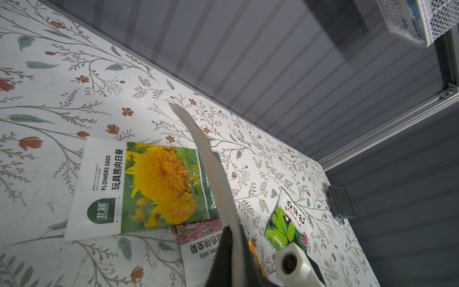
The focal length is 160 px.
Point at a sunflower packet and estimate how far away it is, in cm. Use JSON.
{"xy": [142, 187], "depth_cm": 20.7}
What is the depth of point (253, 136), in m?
0.459
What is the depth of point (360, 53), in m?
0.405
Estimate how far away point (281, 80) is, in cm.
44.3
